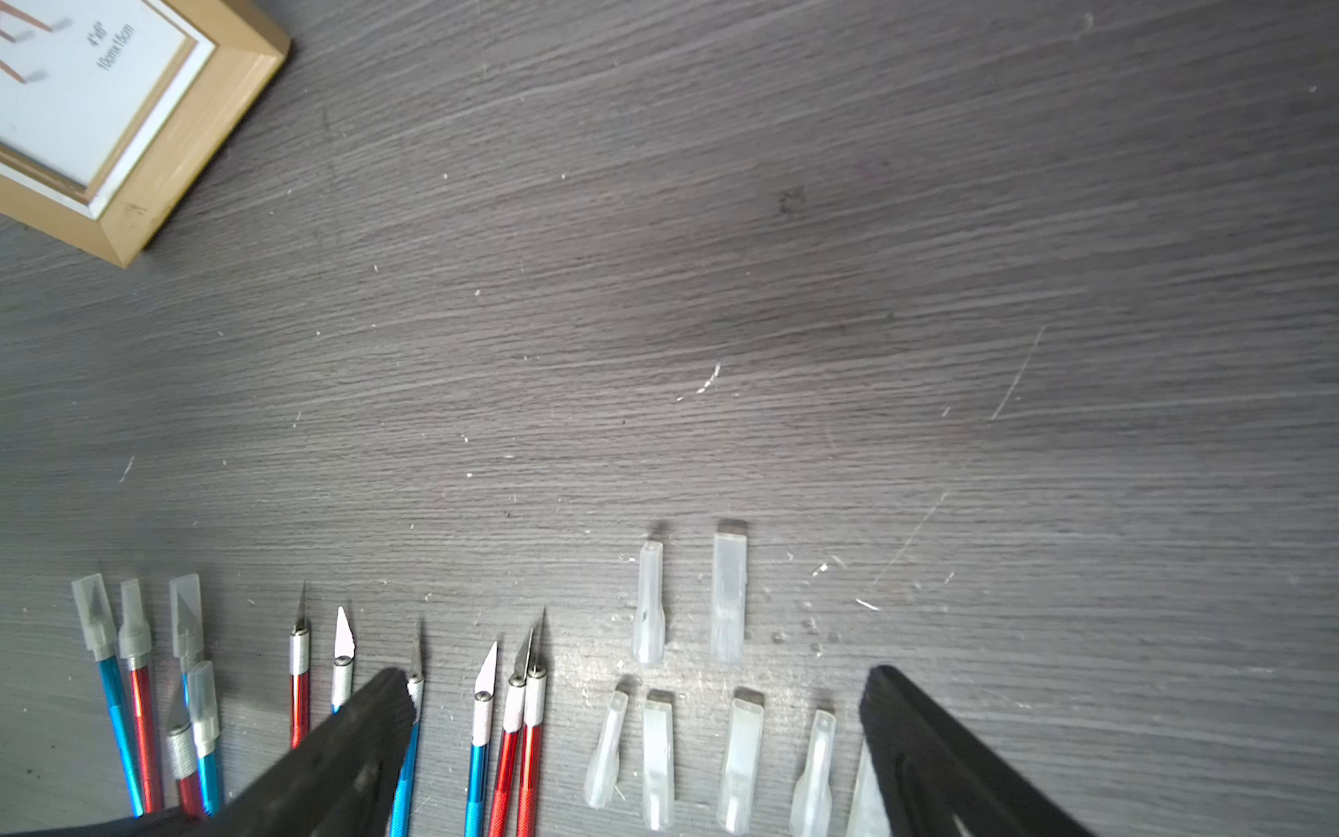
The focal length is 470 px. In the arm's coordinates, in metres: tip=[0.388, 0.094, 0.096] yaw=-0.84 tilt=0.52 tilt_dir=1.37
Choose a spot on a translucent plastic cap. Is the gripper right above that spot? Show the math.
Translucent plastic cap: at (732, 545)
Spot straight below the gripper: (722, 559)
Gap right in the picture ≈ 0.003 m
Gap up in the picture ≈ 0.005 m
Picture right, in the arm's axes = (cos(yaw), sin(yaw)) = (cos(-0.84), sin(-0.84)) = (0.667, -0.745)
Picture up, in the arm's axes = (-sin(yaw), cos(yaw)) = (0.745, 0.667)
Move = gap right * picture right + gap up * picture up = 0.003 * (0.667, -0.745) + 0.005 * (0.745, 0.667) = (0.006, 0.001) m
Goal = tip + move = (0.388, 0.094) + (0.006, 0.001) = (0.394, 0.095) m
Length of the move = sqrt(0.006^2 + 0.001^2) = 0.006 m
Lined up (within 0.02 m)? 0.006 < 0.02, so yes
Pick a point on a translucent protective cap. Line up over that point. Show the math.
Translucent protective cap: at (602, 774)
Spot straight below the gripper: (722, 559)
Gap right in the picture ≈ -0.048 m
Gap up in the picture ≈ -0.088 m
Picture right, in the arm's axes = (cos(yaw), sin(yaw)) = (cos(-0.84), sin(-0.84)) = (0.667, -0.745)
Picture up, in the arm's axes = (-sin(yaw), cos(yaw)) = (0.745, 0.667)
Move = gap right * picture right + gap up * picture up = -0.048 * (0.667, -0.745) + (-0.088) * (0.745, 0.667) = (-0.098, -0.023) m
Goal = tip + move = (0.388, 0.094) + (-0.098, -0.023) = (0.290, 0.071) m
Length of the move = sqrt((-0.098)^2 + (-0.023)^2) = 0.101 m
Lined up already (within 0.02 m)? 0.101 >= 0.02, so no
